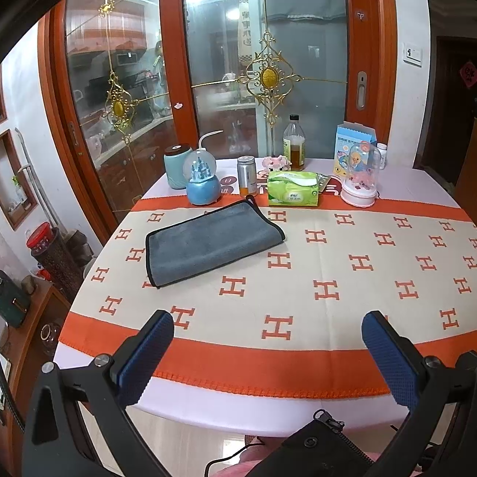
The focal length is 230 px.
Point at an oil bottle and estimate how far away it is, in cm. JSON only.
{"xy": [293, 145], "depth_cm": 69.4}
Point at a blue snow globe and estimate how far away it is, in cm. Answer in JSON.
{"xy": [202, 184], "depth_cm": 58.3}
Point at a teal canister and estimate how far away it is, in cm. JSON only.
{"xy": [175, 164], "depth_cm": 64.9}
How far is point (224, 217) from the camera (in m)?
0.560
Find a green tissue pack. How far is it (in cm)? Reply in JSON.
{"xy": [293, 188], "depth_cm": 56.2}
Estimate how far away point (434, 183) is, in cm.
72.1
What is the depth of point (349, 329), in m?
0.345
